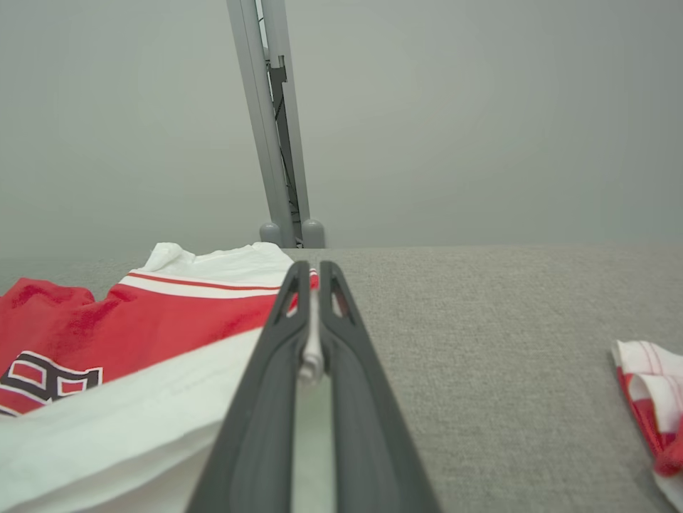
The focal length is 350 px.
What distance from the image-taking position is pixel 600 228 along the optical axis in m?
0.589

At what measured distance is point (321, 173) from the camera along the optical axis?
575 millimetres

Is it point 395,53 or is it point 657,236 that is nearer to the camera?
point 395,53

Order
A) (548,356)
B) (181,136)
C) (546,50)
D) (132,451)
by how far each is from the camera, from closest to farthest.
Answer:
1. (132,451)
2. (548,356)
3. (546,50)
4. (181,136)

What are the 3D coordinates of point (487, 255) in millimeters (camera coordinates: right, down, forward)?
(123, -1, 302)

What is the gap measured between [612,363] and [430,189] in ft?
1.378

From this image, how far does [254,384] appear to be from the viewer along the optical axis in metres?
0.066

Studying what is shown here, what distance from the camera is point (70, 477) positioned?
0.087 metres

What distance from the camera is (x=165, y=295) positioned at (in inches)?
9.64

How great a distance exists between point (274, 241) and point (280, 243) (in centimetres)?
1.1

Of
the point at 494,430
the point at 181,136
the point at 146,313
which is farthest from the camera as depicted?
the point at 181,136

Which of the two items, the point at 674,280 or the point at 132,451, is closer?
the point at 132,451

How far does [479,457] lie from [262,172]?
51.4cm

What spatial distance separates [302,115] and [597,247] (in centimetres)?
41.2

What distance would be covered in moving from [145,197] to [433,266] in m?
0.537

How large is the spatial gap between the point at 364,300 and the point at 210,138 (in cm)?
43.2

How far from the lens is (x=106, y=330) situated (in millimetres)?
218

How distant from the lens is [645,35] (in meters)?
0.451

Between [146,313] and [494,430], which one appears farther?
[146,313]

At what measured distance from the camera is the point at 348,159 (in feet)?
1.838

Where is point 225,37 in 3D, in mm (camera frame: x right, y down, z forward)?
(-163, -308, 472)

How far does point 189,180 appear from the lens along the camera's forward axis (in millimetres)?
578

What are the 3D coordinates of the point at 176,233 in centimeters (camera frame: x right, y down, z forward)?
(-30.9, -4.4, 63.1)
